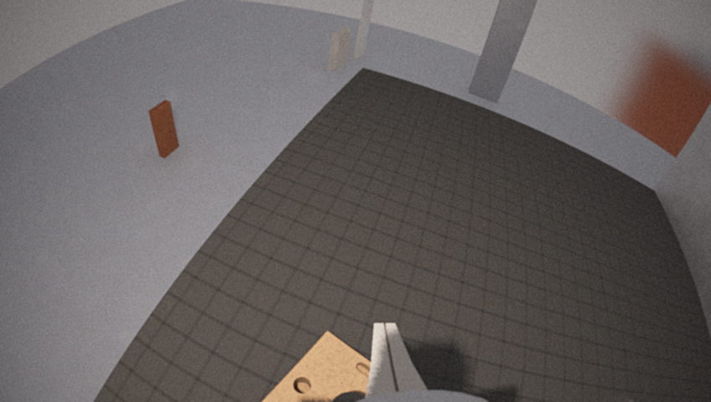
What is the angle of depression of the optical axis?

45°

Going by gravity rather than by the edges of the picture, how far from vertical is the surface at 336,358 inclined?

90°

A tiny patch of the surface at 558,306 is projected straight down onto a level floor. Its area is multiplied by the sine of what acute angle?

90°

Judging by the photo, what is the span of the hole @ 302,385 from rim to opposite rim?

17 mm

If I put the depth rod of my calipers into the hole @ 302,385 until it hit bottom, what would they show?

27 mm

